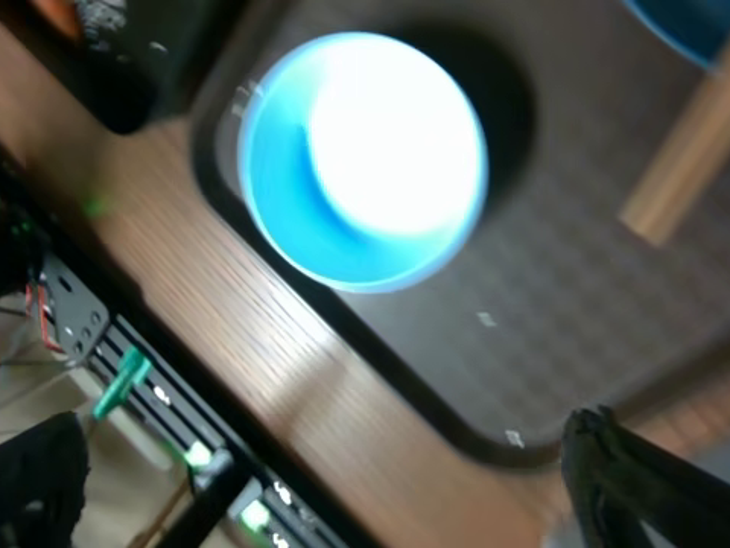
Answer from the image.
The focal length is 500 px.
<question>Moving the blue plate located at (694, 23) which way, right or left, would make it more off-centre in the picture?
Options: right | left</question>
<answer>right</answer>
<question>Which vertical line of a 3x3 composition grid lies farther from the blue plate located at (694, 23): left or right?
Options: right | left</question>
<answer>left</answer>
